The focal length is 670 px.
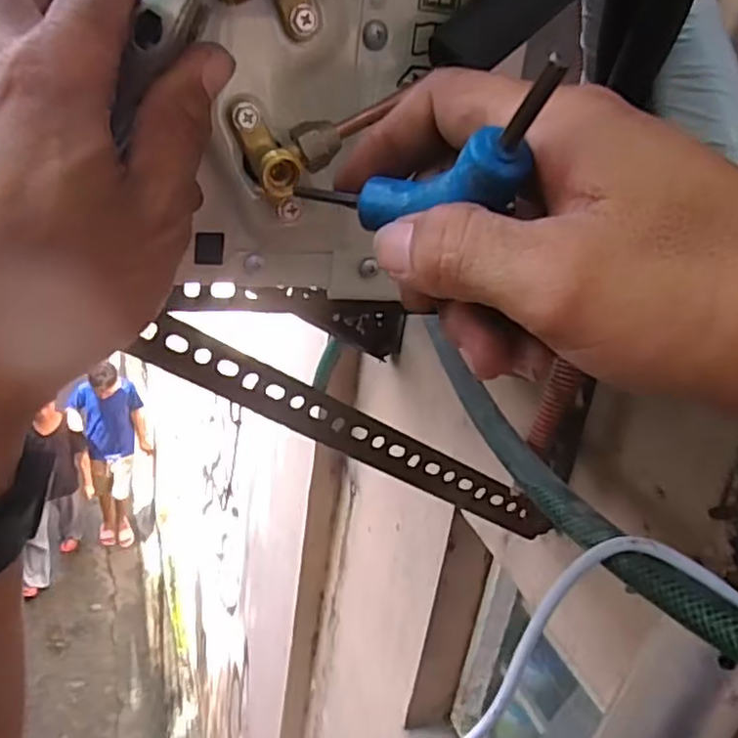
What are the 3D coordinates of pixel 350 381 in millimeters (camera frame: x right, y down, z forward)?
(-30, 20, 1063)

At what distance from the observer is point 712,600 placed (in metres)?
0.346

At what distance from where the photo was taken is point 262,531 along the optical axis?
148.5 cm

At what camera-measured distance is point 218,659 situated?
269.1 cm

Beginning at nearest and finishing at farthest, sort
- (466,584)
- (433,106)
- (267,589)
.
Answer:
(433,106), (466,584), (267,589)

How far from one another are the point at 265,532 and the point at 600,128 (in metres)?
1.397

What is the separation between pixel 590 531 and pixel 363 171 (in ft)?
0.978

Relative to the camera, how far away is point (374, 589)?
1.033 m

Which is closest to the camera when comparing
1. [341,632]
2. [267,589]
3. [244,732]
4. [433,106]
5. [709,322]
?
[709,322]

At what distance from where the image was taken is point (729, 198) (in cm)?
14.8

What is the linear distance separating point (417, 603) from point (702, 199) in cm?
81.0

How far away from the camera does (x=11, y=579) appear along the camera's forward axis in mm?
239

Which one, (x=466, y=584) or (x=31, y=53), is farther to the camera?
(x=466, y=584)

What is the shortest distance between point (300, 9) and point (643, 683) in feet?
1.409

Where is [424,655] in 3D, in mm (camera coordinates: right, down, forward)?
(73, 375, 891)

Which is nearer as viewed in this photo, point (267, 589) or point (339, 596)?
point (339, 596)

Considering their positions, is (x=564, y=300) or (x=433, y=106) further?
(x=433, y=106)

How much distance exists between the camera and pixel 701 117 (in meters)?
0.354

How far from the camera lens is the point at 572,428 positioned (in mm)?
588

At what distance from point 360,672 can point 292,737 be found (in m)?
0.393

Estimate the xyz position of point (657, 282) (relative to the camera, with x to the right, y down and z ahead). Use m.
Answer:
(0.062, -0.019, 0.145)

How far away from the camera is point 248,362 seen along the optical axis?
1.465 ft

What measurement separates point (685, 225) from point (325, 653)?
4.095ft
